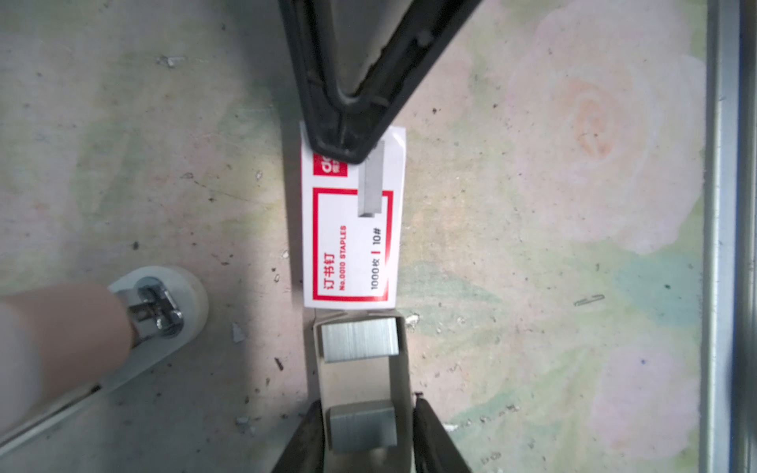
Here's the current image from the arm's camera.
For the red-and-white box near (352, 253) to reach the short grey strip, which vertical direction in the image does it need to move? up
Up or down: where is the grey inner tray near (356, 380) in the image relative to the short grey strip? down
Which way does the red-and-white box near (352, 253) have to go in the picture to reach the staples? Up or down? down
